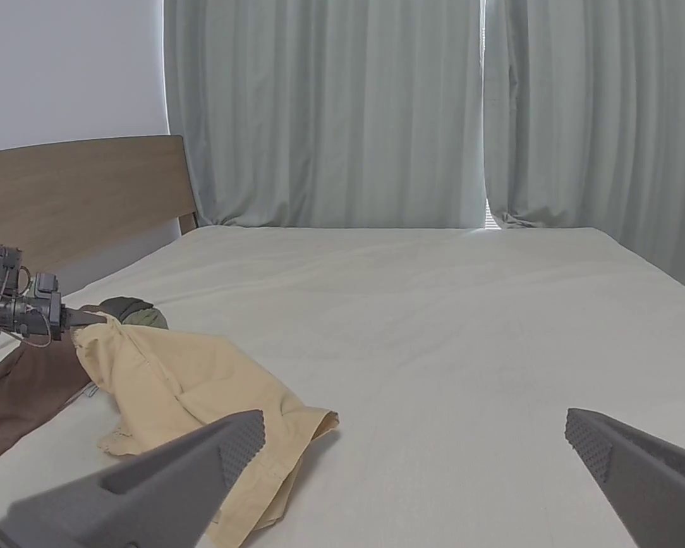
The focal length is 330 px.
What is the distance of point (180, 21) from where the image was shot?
50.42 inches

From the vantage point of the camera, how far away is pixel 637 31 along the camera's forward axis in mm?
800

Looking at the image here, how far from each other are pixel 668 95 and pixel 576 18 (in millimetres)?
546

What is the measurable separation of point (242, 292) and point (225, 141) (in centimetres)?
96.3

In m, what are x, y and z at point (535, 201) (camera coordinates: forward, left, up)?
(1.225, -0.822, 0.311)

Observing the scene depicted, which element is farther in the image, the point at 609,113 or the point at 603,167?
the point at 603,167

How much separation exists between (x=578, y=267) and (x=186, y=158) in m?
1.774

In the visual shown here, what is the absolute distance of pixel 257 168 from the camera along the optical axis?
1.527 m

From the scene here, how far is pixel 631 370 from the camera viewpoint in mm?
414

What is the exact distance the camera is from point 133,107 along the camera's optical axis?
1.303 m

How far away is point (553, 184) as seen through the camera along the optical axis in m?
1.180

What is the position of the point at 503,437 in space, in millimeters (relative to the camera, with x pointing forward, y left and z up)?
(375, -203, -222)

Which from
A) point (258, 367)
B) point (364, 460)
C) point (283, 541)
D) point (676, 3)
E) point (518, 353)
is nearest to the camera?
point (283, 541)

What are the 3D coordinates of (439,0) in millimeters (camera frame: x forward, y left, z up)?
(1034, -345, 1118)

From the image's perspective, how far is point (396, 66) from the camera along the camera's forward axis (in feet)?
3.895

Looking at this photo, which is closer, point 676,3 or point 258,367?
point 258,367

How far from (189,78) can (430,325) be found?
1.585 m

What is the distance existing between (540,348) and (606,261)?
25.04 inches

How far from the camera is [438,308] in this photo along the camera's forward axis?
2.372 ft

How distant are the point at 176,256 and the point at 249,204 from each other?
0.489 m

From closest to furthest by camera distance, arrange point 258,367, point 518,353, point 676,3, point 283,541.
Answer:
point 283,541 < point 258,367 < point 518,353 < point 676,3

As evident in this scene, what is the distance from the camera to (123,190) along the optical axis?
123.3cm
